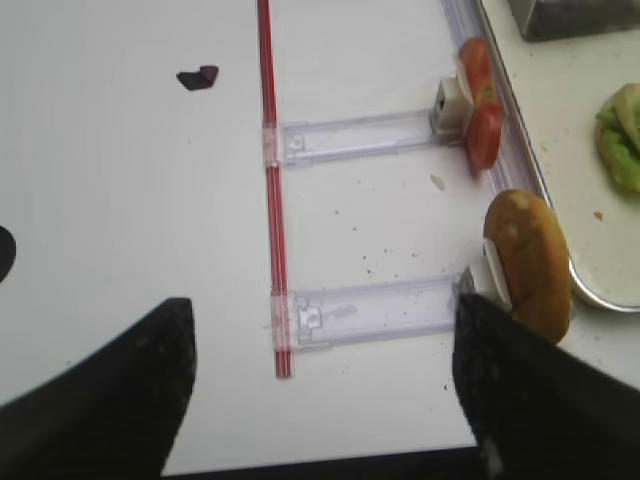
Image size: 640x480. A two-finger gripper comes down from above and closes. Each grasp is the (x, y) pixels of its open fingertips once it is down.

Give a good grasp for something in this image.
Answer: [[428, 120], [504, 107]]

